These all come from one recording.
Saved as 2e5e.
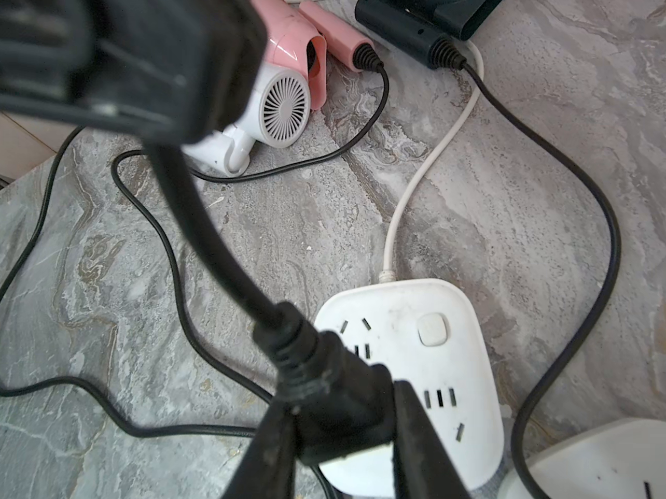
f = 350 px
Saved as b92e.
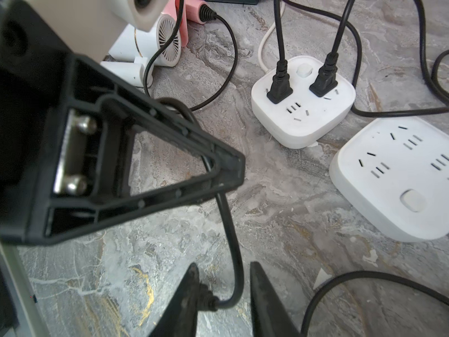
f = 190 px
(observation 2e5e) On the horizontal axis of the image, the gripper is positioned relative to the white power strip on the left.
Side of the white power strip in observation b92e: right.
